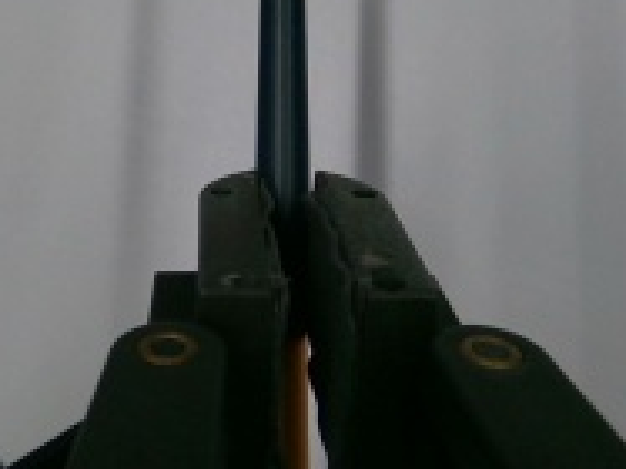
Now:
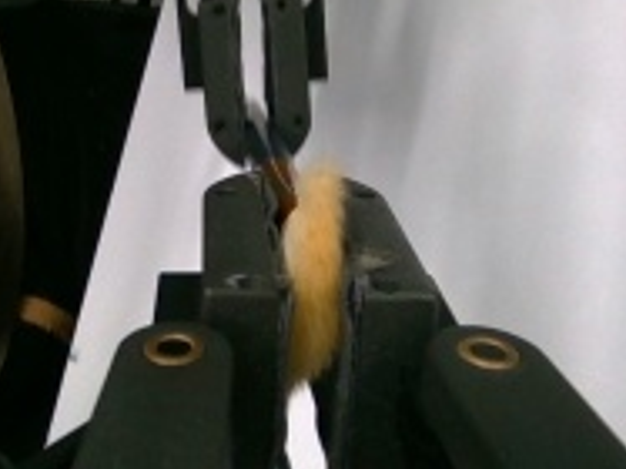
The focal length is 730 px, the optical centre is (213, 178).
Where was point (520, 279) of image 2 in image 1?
out of view
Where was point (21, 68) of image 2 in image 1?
out of view
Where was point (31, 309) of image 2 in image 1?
out of view
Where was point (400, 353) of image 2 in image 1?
on the gripper
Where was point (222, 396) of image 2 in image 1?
on the gripper
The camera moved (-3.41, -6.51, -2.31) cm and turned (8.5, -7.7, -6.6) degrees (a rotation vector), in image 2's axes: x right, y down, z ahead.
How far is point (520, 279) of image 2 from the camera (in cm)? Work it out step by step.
In image 1: out of view, so can't triangulate
Depth ≈ 22.1 cm
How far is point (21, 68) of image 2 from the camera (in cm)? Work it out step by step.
In image 1: out of view, so can't triangulate
Depth ≈ 40.7 cm
